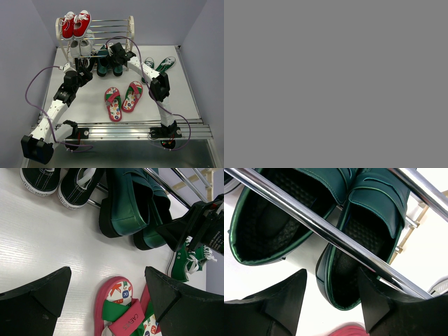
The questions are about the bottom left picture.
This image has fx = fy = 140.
> Teleop check — nudging the hand 30 centimeters forward, would it still be short of the black sneakers seen at (56, 182)?
nope
> lateral delta fingertips to the black sneakers seen at (56, 182)
left 10.0 centimeters
